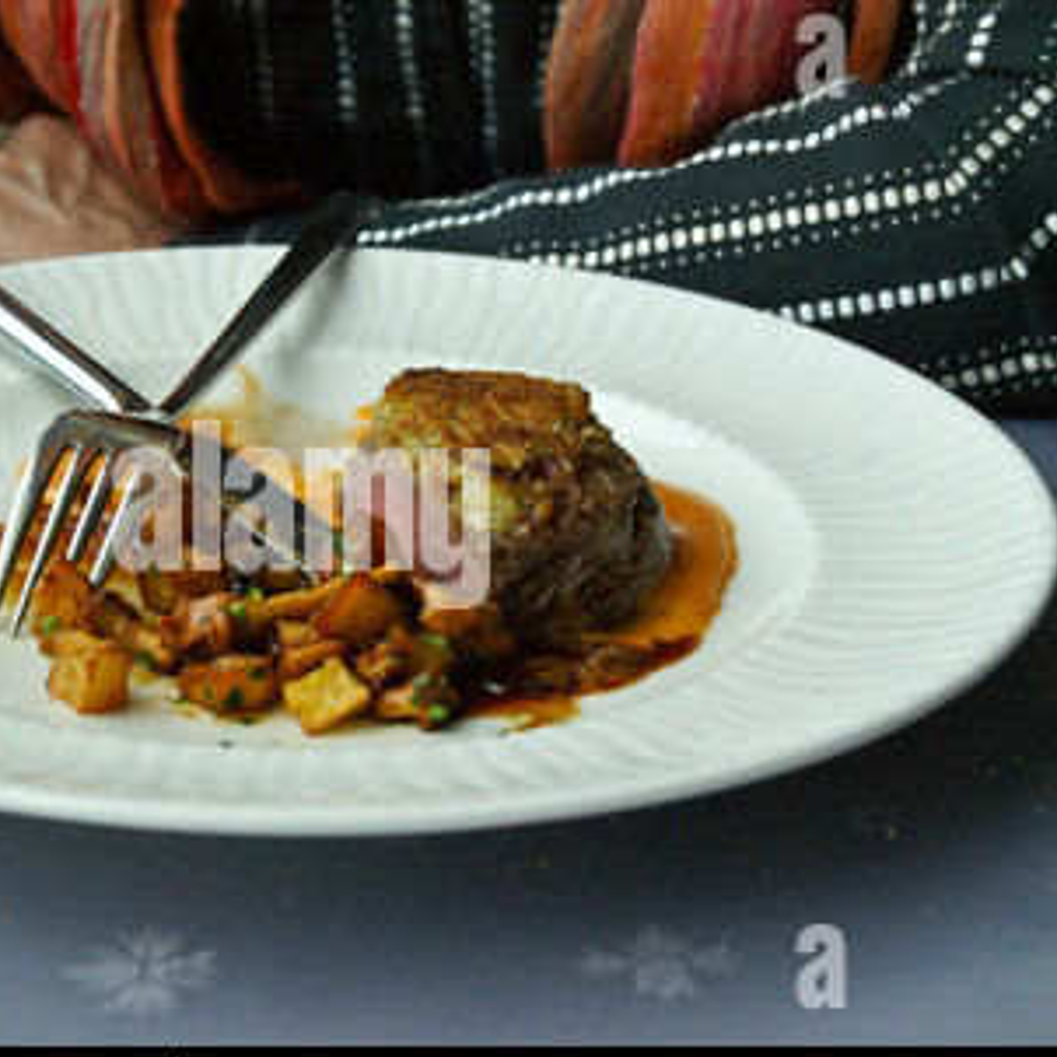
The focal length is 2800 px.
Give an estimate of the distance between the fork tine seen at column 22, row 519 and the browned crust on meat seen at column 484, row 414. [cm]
9.1 cm

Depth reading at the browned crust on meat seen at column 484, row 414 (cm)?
54.1 cm

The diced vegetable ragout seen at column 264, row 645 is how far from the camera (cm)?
52.5 cm

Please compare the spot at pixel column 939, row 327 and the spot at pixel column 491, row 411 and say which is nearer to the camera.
the spot at pixel column 491, row 411

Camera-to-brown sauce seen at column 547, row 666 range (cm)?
52.9 cm

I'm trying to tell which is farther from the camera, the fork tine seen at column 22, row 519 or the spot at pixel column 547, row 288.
the spot at pixel column 547, row 288

